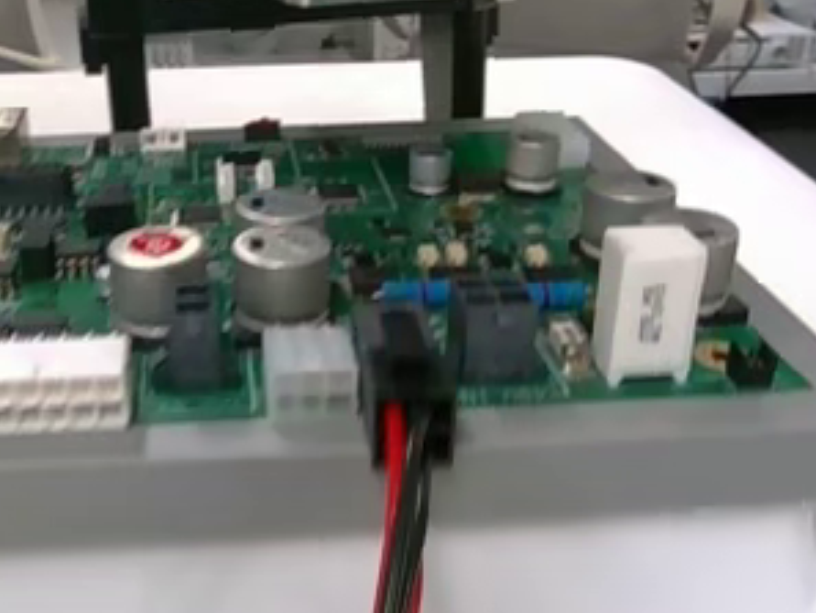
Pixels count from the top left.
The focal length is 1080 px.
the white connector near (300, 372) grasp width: 1.5 cm
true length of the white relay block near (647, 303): 2.5 cm
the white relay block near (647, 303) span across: 1.6 cm
